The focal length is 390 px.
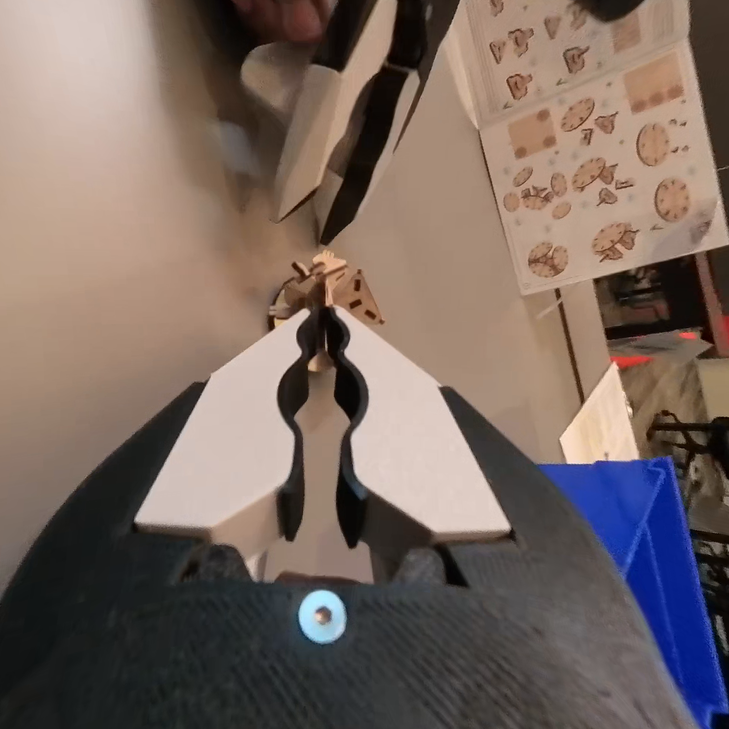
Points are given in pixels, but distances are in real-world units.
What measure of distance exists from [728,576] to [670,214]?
5.086m

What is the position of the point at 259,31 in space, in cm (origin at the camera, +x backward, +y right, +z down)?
(-18.8, -5.5, -17.1)

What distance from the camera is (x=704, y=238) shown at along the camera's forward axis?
0.380 meters

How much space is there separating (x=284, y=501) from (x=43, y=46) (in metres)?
0.196

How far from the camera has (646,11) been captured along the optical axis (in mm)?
343

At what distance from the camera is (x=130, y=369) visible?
149 millimetres

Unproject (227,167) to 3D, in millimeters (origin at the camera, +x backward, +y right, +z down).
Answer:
(-190, -72, -101)

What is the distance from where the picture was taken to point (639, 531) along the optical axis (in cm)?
25.5

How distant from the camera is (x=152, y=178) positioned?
0.529 ft

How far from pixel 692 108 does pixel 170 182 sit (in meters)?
0.438

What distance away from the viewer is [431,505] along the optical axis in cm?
7.1

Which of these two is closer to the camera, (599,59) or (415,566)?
(415,566)

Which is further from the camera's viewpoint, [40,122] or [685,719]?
[40,122]

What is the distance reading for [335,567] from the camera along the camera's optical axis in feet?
0.706

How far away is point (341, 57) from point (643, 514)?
304 mm

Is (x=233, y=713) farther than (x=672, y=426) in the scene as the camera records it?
No

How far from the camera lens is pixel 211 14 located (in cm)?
19.1

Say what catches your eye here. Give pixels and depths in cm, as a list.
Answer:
- instruction sheet (592, 129): 38.5 cm
